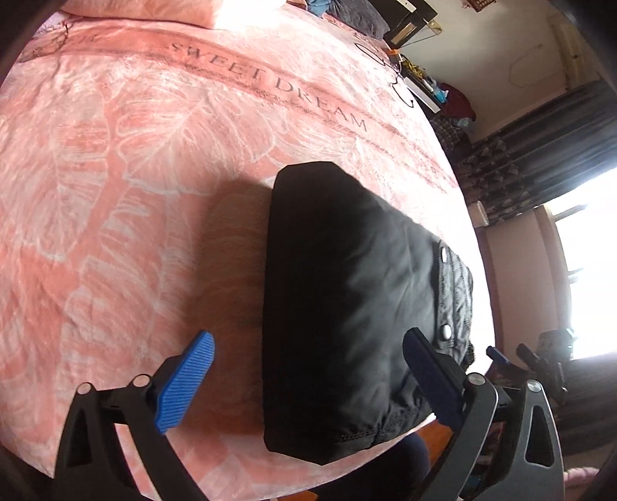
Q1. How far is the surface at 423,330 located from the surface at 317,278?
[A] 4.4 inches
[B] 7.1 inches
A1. [A]

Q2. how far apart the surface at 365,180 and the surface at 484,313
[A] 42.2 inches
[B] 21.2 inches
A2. [B]

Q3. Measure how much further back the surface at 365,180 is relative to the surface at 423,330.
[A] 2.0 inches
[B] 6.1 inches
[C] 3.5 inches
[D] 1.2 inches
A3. [B]

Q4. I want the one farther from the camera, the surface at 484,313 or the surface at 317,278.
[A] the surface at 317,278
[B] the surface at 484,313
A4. [B]

